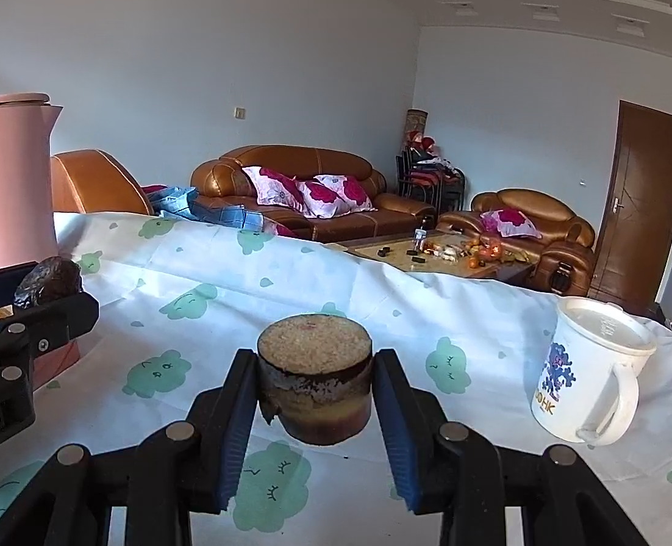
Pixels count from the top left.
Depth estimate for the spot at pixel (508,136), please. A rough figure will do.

about 372 centimetres

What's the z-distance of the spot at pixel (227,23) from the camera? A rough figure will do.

about 238 centimetres

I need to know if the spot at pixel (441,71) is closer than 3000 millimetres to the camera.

no

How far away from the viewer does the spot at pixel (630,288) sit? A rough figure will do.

about 311 centimetres

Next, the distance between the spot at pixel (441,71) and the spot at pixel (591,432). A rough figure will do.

about 479 centimetres

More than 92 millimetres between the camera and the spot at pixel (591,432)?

yes

